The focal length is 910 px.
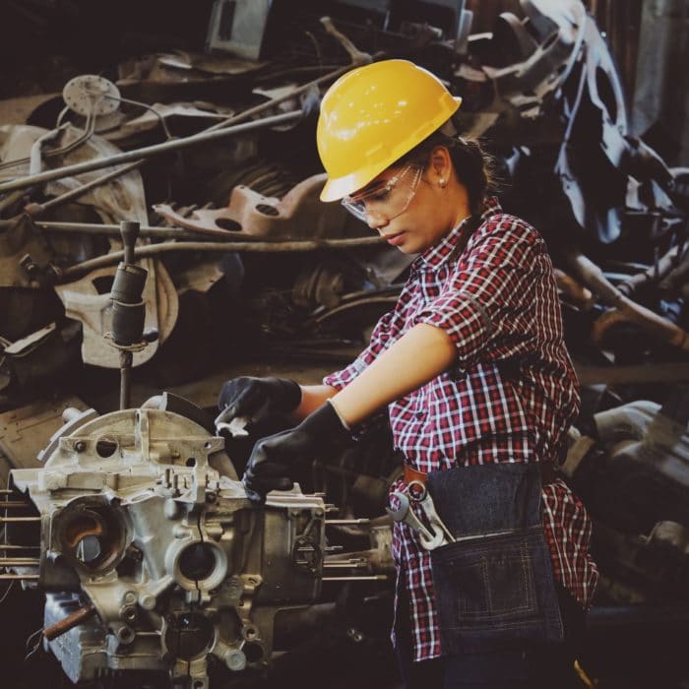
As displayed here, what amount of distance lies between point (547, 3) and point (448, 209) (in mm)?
3147

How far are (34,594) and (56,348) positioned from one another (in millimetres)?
835

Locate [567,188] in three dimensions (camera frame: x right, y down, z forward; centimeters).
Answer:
(103, -72, 423)

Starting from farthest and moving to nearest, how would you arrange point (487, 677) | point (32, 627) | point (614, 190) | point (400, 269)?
point (614, 190) → point (400, 269) → point (32, 627) → point (487, 677)

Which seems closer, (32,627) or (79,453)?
(79,453)

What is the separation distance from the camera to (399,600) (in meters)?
1.85

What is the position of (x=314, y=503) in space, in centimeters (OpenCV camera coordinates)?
(-6, 34, 197)

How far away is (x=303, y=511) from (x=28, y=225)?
1760 millimetres

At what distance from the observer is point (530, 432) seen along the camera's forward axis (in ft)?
5.49

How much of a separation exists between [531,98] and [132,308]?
99.8 inches

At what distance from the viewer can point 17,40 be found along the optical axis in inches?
163

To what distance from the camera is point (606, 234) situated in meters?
4.48

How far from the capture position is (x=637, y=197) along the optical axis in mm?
4824

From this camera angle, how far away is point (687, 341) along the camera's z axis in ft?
13.3

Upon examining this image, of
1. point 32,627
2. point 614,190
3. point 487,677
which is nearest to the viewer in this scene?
point 487,677

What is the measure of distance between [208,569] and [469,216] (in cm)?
90

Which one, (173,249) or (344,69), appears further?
(344,69)

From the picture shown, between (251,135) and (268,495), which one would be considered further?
(251,135)

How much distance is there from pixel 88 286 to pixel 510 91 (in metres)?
2.15

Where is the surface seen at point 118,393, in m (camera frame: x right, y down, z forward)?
(-0.84, 0.18, 3.40)

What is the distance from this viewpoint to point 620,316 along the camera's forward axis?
400 cm

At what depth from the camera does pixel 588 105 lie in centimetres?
443

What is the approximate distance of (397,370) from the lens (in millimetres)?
1549
